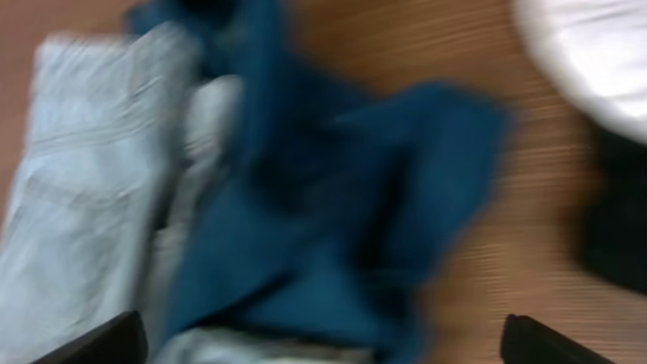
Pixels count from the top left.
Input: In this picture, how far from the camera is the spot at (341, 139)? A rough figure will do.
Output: Approximately 0.22 m.
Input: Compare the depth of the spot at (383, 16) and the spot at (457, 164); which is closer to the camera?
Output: The spot at (457, 164).
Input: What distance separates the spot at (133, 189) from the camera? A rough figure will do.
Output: Approximately 0.23 m.
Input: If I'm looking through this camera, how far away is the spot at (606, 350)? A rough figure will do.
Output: Approximately 0.19 m.
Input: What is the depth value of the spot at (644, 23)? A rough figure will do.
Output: Approximately 0.18 m.
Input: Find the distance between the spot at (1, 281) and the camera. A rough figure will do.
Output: Approximately 0.25 m.
